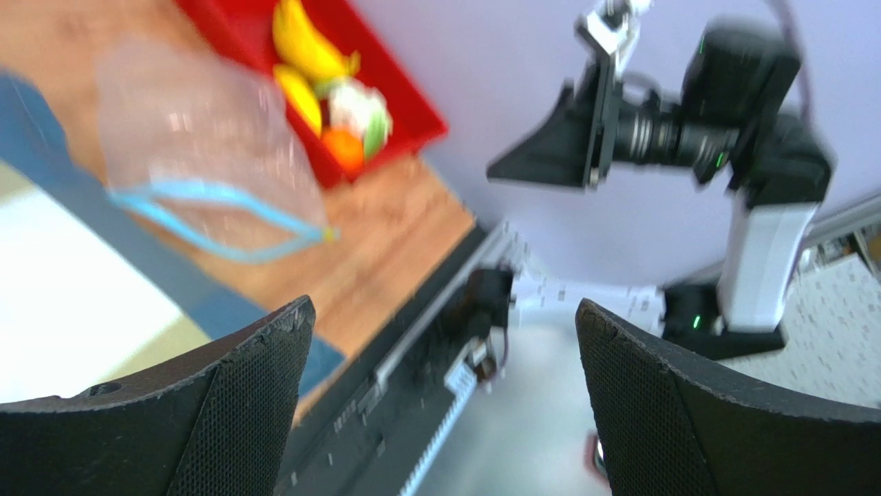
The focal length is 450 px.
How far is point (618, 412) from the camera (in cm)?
11.4
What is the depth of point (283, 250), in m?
0.597
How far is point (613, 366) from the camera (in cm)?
11.8
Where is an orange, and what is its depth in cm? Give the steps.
Pixel: (341, 142)
Opposite edges: (331, 128), (361, 167)
Span in pixels = √((361 − 331)² + (167 − 128)²) = 49 px
Real span ≈ 7.4 cm
Distance = focal length × real span ÷ span in pixels = 450 × 7.4 ÷ 49 = 68.0 cm
